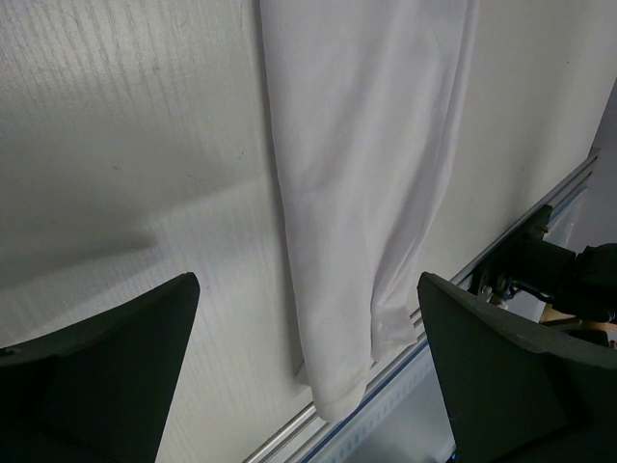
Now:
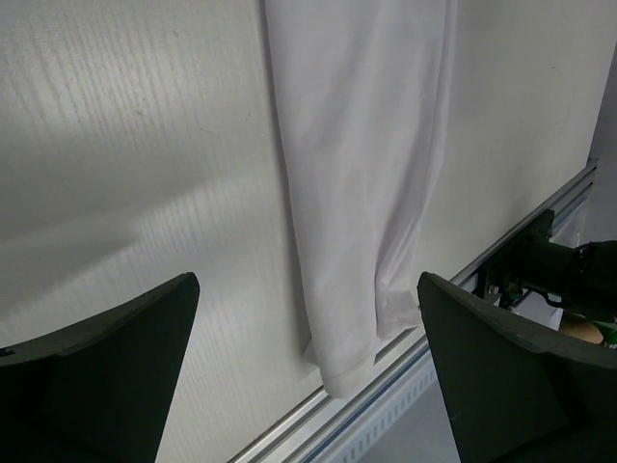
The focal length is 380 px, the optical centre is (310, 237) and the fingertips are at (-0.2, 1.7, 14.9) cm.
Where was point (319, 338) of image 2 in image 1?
[313, 369]
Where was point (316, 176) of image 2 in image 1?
[315, 215]
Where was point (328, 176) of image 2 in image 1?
[327, 213]
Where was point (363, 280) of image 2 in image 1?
[359, 307]
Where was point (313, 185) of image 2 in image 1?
[311, 225]
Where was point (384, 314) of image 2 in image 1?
[379, 338]
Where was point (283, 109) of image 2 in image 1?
[282, 150]
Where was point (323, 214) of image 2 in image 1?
[321, 252]
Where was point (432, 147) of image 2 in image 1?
[438, 169]
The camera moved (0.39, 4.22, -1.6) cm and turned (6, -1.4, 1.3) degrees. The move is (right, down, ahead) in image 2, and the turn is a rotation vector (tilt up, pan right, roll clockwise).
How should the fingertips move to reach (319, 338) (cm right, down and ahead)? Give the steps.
Match in image 1: (313, 369)
Lens distortion: small
With the camera's turn undone = (313, 369) rotated by (-6, 1.4, -1.3) degrees = (326, 415)
Shift in y = 415 - 338 = 77 px
Pixels from centre = 415 - 237 = 178 px
Depth = (focal length × move down - pixels from centre × move ahead) / shift = (380 × 4.22 - 178 × (-1.6)) / 77 = (1603.6 - (-284.8)) / 77 = 1888.4 / 77 = 24.5 cm
Right of the camera = (x - centre x) × depth / focal length = (319 - 310) × 24.5 / 380 = 0.6 cm
Down from the camera = (y - centre y) × depth / focal length = (338 - 237) × 24.5 / 380 = 6.5 cm
From the fingertips = (right, down, depth) - fingertips = (0.6, 6.5, 24.5) - (-0.2, 1.7, 14.9) = (0.8, 4.8, 9.6) cm
Would closing now pinch that exact spot? no
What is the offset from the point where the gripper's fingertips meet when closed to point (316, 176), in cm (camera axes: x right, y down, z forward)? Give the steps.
Match in image 1: (315, 215)
Lens distortion: small
With the camera's turn undone = (315, 215) rotated by (-6, 1.4, -1.3) degrees = (324, 255)
Shift in y = 255 - 176 = 79 px
Pixels from centre = 255 - 237 = 18 px
Depth = (focal length × move down - pixels from centre × move ahead) / shift = (380 × 4.22 - 18 × (-1.6)) / 79 = (1603.6 - (-28.8)) / 79 = 1632.4 / 79 = 20.7 cm
Right of the camera = (x - centre x) × depth / focal length = (316 - 310) × 20.7 / 380 = 0.3 cm
Down from the camera = (y - centre y) × depth / focal length = (176 - 237) × 20.7 / 380 = -3.3 cm
From the fingertips = (right, down, depth) - fingertips = (0.3, -3.3, 20.7) - (-0.2, 1.7, 14.9) = (0.5, -5.0, 5.8) cm
Would closing now pinch that exact spot? no
